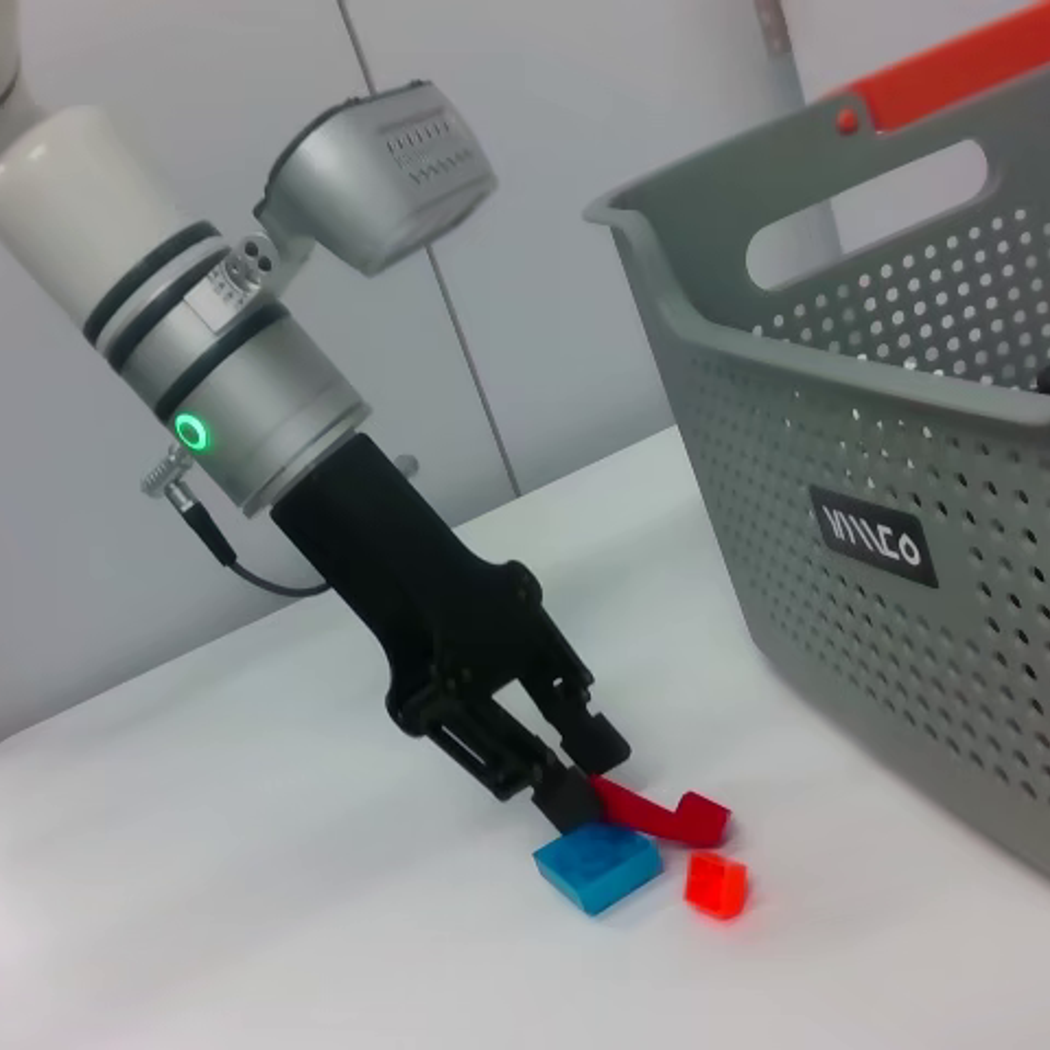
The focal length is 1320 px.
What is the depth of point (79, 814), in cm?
65.3
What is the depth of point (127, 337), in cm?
43.3
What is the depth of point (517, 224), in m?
0.819
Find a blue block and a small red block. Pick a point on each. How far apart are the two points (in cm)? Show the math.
Blue block: pixel (596, 865), depth ~ 45.0 cm
Small red block: pixel (718, 884), depth ~ 41.8 cm
Gap in the image plane ~ 3.4 cm
Depth gap = 45.0 - 41.8 = 3.2 cm
Distance = sqrt(gap in the image plane**2 + depth gap**2) = sqrt(3.4**2 + 3.2**2) = 4.7 cm
